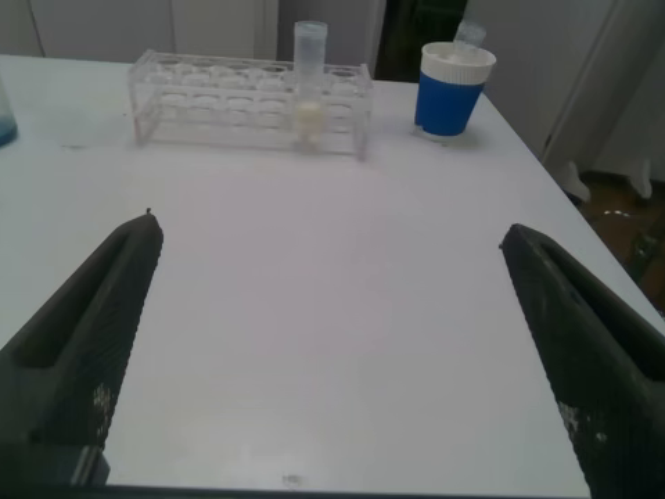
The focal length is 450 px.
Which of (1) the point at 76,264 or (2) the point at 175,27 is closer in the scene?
(1) the point at 76,264

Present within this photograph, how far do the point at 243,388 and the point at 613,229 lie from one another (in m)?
1.777

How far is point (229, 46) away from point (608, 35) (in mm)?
1127

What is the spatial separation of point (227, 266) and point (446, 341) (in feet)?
0.529

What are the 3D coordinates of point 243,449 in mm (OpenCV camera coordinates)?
(-46, 102, 225)

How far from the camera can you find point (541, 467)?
0.240 meters

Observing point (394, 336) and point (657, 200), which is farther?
point (657, 200)

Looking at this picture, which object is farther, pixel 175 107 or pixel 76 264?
pixel 175 107

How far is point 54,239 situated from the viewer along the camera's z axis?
330 mm

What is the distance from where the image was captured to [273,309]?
301 mm

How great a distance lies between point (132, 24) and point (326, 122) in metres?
1.086

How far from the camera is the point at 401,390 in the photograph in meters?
0.265

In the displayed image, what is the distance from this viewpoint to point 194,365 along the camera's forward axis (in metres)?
0.260

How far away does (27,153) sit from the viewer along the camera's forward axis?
421mm

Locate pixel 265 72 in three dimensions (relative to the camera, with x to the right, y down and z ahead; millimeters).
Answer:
(-72, -188, 476)

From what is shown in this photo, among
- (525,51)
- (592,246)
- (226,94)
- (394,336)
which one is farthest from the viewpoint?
(525,51)

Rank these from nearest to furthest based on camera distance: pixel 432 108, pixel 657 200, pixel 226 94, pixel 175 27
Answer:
pixel 226 94 → pixel 432 108 → pixel 175 27 → pixel 657 200

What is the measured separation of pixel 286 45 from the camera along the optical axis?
1205 mm

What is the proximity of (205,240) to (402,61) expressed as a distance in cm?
267.0

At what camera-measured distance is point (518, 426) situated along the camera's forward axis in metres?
0.257

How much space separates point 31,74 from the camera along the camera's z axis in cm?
56.6

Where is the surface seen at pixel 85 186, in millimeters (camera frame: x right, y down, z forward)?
(-223, -57, 388)

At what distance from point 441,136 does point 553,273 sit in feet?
1.519
